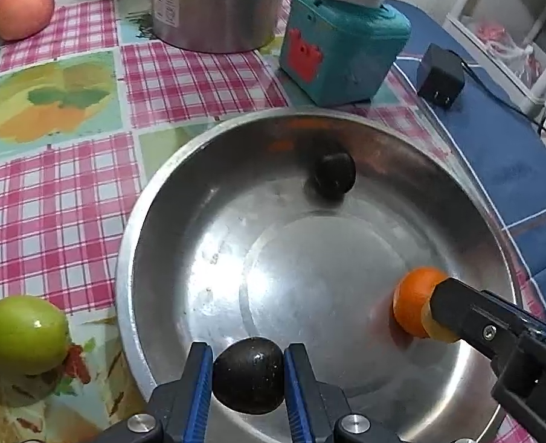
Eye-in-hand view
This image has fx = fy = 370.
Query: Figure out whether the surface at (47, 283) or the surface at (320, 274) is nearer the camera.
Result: That would be the surface at (47, 283).
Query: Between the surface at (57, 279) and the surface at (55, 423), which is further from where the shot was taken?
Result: I'd go with the surface at (57, 279).
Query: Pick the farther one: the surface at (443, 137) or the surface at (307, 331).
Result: I'd go with the surface at (443, 137).
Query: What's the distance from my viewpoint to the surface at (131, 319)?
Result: Around 0.146 meters.
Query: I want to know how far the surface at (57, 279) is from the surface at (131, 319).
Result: Around 0.068 meters, point to point.
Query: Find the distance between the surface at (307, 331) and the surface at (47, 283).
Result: That's roughly 0.147 meters.
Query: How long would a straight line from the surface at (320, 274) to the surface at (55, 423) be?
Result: It's about 0.168 meters.
